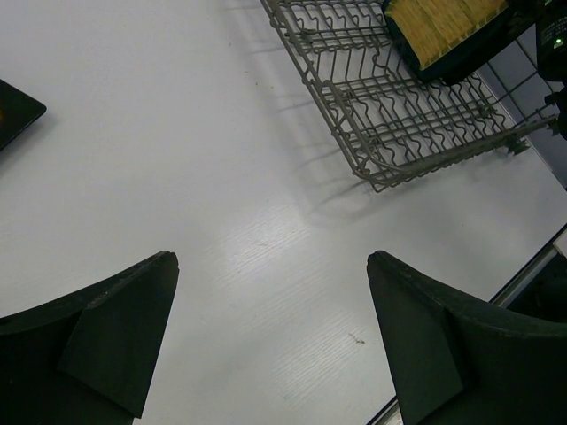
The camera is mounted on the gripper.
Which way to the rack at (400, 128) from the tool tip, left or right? right
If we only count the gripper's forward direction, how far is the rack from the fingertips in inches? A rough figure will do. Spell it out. fourteen inches
